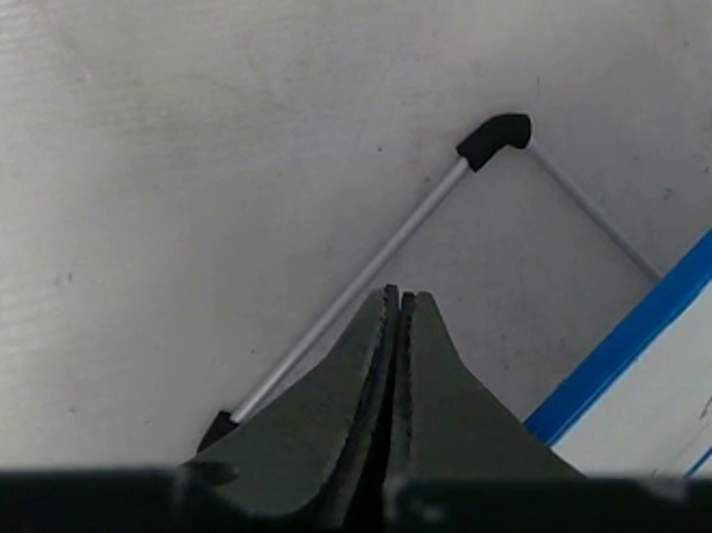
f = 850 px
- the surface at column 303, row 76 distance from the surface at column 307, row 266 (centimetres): 6.0
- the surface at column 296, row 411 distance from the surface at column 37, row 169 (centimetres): 17.6
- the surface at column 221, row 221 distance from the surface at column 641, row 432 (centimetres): 13.7
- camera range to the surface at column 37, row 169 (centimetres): 24.3
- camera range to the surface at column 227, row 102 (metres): 0.251
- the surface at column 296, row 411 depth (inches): 3.7
